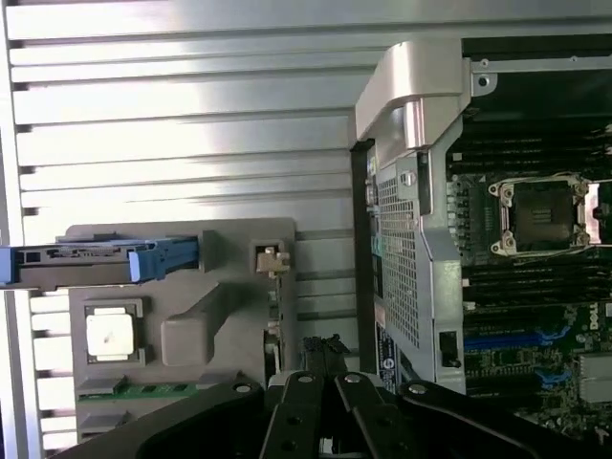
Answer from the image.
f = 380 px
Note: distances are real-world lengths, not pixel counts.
The point at x=430, y=34 lies at a distance from the point at x=589, y=257 of about 26.4 cm.
The estimated depth of the point at x=512, y=333 from the camera is 35.8 cm.
The z-distance from the camera to the point at x=430, y=34 is 36.3 cm.
In camera coordinates, the point at x=515, y=112 has a depth of 33.3 cm.
The point at x=589, y=257 appears at a camera distance of 35.8 cm.
Along the camera's viewing axis, the point at x=34, y=46 is 36.0 cm out.
In camera coordinates, the point at x=91, y=206 has a depth of 36.5 cm.
The actual distance between the point at x=362, y=252 and the point at x=512, y=333 is close to 16.4 cm.
